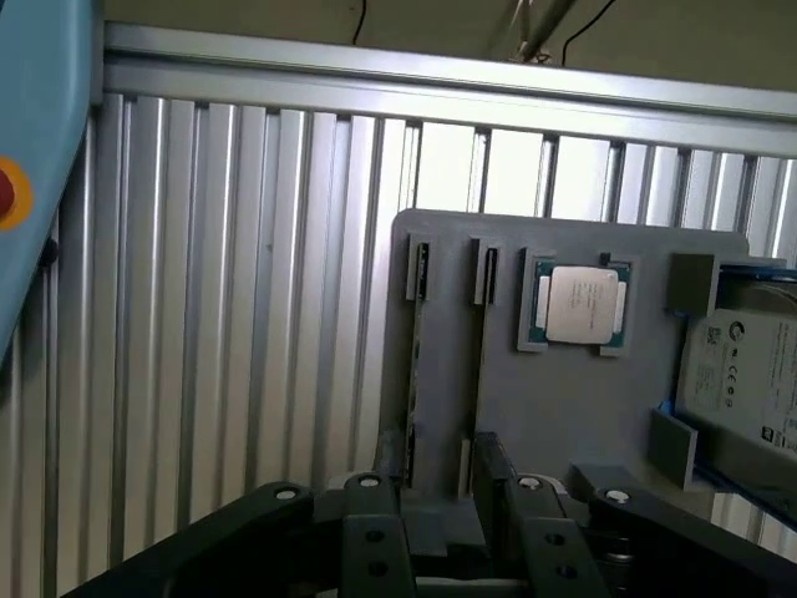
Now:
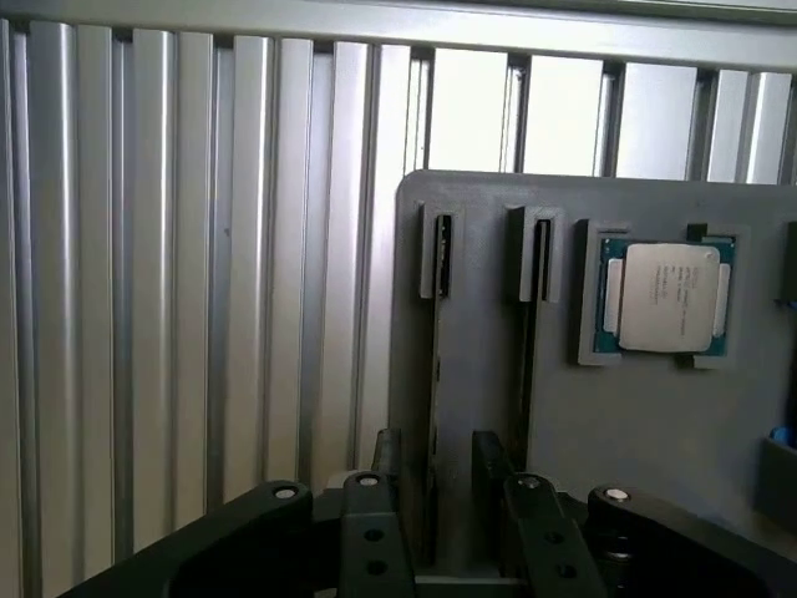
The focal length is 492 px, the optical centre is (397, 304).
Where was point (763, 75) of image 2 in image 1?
[658, 148]
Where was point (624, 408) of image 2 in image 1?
[552, 383]
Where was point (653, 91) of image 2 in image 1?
[578, 155]
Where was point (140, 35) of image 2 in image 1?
[214, 108]
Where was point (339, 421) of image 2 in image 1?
[346, 387]
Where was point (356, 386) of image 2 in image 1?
[359, 362]
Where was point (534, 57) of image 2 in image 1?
[494, 130]
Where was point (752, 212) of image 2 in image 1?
[647, 245]
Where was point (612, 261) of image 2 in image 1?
[542, 277]
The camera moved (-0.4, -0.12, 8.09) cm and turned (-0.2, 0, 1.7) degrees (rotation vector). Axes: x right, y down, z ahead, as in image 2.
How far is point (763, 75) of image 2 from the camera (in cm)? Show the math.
Same point in image 1: (658, 148)
Lens distortion: small
With the camera's turn undone = (658, 148) rotated by (0.2, 0, -1.7) degrees = (654, 138)
Parallax in x = 654 - 763 = -109 px
Pixels from centre = 654 - 397 = 257 px
Depth = (focal length * move right - pixels from centre * move ahead) / parallax = (492 * (-0.4) - 257 * 8.09) / (-109) = (-196.8 - 2079.13) / (-109) = -2275.93 / (-109) = 20.9 cm
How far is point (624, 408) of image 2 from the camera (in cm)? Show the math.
Same point in image 1: (552, 383)
Lens distortion: small
With the camera's turn undone = (552, 383) rotated by (0.2, 0, -1.7) degrees = (554, 377)
Parallax in x = 554 - 624 = -70 px
Pixels from centre = 554 - 397 = 157 px
Depth = (focal length * move right - pixels from centre * move ahead) / parallax = (492 * (-0.4) - 157 * 8.09) / (-70) = (-196.8 - 1270.13) / (-70) = -1466.93 / (-70) = 21.0 cm
